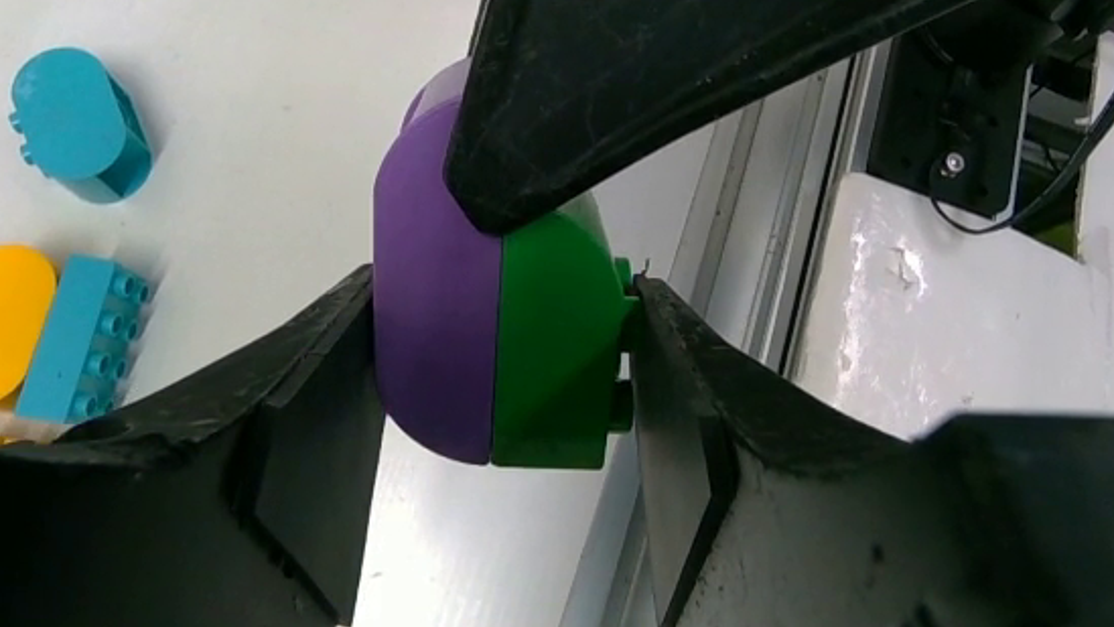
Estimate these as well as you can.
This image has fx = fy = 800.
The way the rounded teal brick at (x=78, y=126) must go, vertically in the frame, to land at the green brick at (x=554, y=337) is down.
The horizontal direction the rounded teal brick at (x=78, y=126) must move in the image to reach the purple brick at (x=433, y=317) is right.
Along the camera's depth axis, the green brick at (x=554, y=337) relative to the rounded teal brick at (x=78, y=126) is closer.
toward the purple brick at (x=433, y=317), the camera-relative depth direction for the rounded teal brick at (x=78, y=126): closer
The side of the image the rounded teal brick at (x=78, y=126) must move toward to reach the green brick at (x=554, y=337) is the right.
